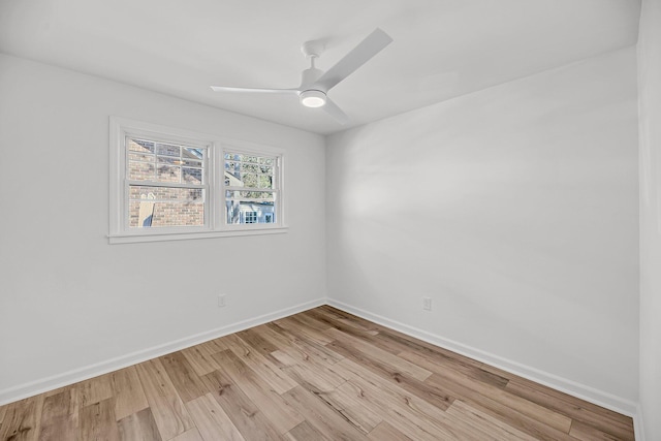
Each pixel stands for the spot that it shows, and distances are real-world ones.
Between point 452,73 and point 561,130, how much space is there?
36.2 inches

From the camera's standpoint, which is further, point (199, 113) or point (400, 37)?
point (199, 113)

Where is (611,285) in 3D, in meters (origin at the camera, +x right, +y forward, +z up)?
(1.95, 1.93, -0.45)

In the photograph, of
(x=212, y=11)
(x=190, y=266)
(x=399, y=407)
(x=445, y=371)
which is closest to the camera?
(x=212, y=11)

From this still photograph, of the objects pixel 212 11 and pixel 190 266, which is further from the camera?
pixel 190 266

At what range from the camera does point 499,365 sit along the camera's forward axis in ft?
7.96

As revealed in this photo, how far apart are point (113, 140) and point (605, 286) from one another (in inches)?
156

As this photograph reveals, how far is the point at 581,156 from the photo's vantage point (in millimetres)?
2020

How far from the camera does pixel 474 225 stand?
259cm

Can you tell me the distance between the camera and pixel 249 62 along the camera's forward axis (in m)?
2.05

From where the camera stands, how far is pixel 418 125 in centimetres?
299

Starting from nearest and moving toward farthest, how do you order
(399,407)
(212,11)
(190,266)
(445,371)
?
(212,11) < (399,407) < (445,371) < (190,266)

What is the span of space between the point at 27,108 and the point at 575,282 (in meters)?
4.22

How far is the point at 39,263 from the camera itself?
2.07m

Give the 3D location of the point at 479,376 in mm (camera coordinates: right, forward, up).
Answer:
(1234, 2299, -1289)

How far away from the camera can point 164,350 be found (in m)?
2.63

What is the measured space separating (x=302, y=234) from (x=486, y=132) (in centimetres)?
244

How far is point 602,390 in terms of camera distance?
1965 mm

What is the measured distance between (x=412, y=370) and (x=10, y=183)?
11.1 ft

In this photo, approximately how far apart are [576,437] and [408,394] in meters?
0.99

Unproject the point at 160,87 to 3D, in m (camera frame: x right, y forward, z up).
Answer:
(-1.51, 2.48, 1.19)

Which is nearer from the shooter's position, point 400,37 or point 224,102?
point 400,37

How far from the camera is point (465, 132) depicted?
2633 millimetres
